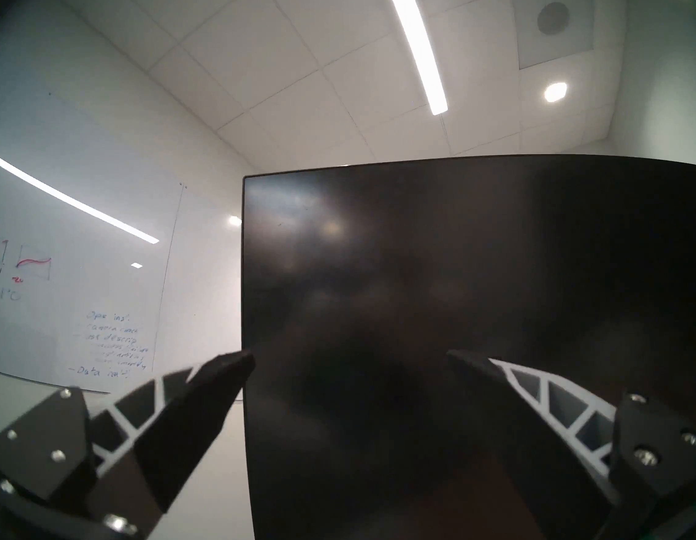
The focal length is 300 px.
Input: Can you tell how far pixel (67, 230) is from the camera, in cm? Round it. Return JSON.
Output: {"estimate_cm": 108}
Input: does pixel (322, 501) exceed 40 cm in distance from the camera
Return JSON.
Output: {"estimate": false}
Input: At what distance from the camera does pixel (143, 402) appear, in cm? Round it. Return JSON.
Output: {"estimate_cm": 7}
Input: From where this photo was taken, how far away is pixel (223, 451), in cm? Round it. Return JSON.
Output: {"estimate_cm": 150}
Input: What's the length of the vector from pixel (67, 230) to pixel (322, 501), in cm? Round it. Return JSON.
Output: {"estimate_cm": 152}
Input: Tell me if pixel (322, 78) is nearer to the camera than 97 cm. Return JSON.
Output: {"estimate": false}
